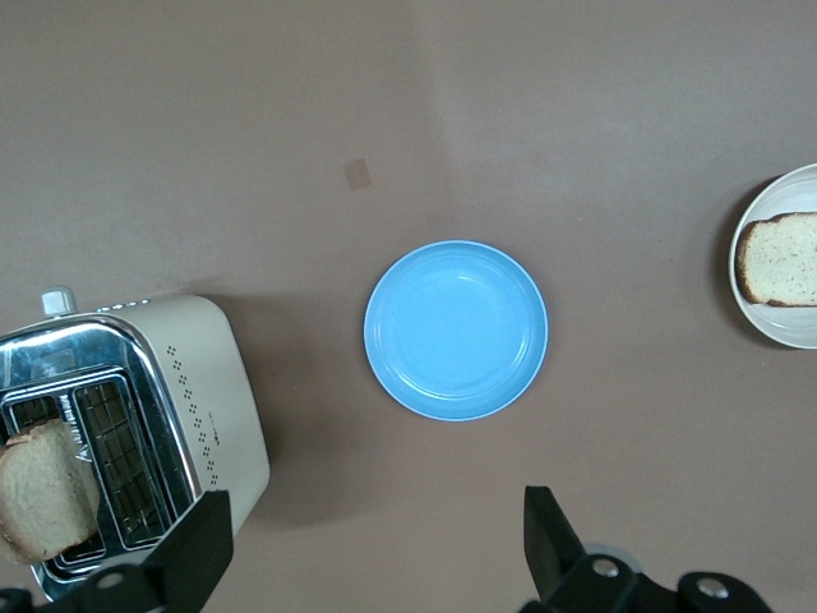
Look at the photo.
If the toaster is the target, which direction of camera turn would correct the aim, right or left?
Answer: left
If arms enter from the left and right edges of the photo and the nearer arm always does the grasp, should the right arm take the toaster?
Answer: no
